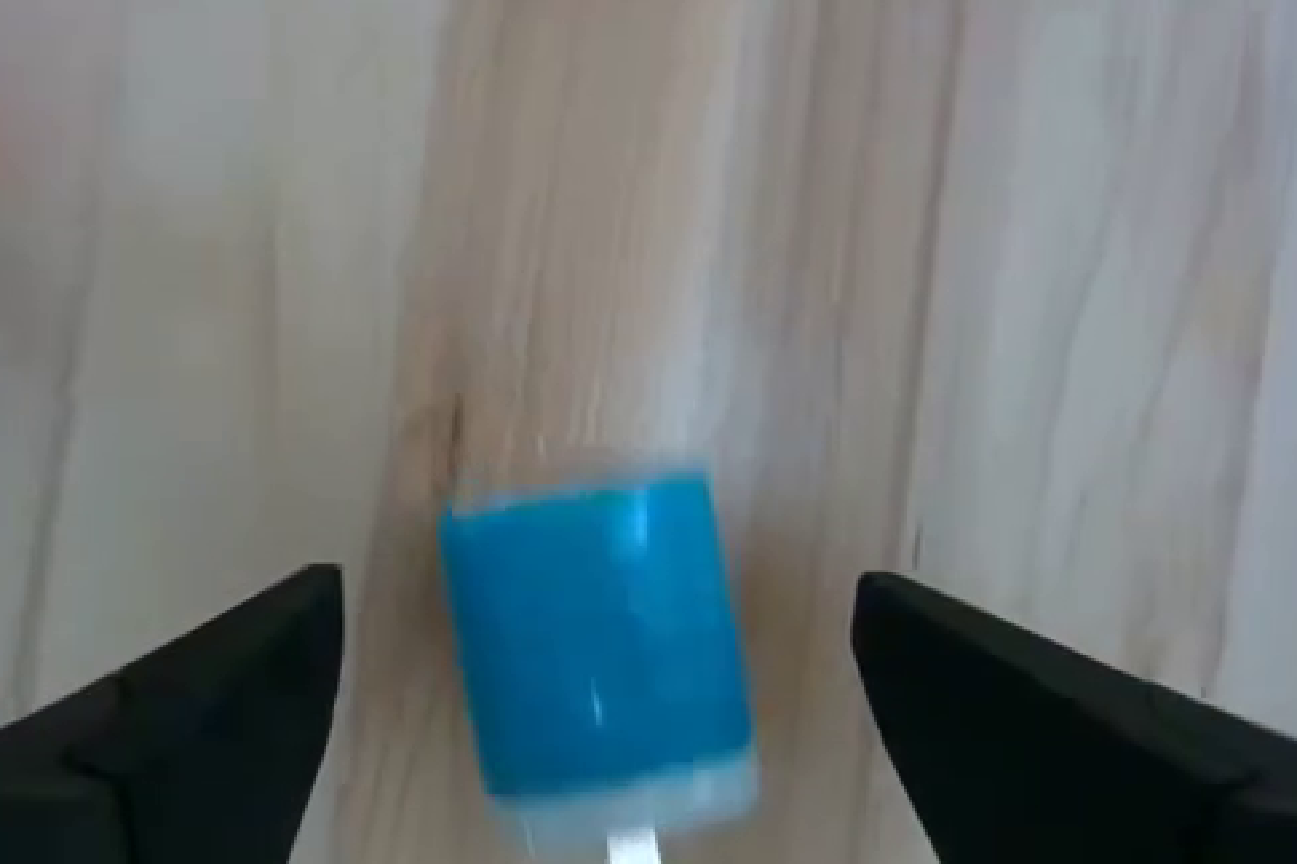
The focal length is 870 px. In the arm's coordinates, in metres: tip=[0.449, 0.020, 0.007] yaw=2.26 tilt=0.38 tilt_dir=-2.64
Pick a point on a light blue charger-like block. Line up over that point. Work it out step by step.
Light blue charger-like block: at (597, 651)
Spot straight below the gripper: (607, 605)
Offset right in the picture ≈ -0.004 m
Offset up in the picture ≈ -0.003 m
Picture right, in the arm's axes = (cos(yaw), sin(yaw)) = (cos(2.26), sin(2.26)) = (-0.636, 0.772)
Picture up, in the arm's axes = (-sin(yaw), cos(yaw)) = (-0.772, -0.636)
Move = offset right * picture right + offset up * picture up = -0.004 * (-0.636, 0.772) + (-0.003) * (-0.772, -0.636) = (0.005, -0.001) m
Goal = tip + move = (0.449, 0.020) + (0.005, -0.001) = (0.454, 0.019) m
Length of the move = sqrt(0.005^2 + (-0.001)^2) = 0.005 m
Already lined up (within 0.02 m)? 0.005 < 0.02, so yes
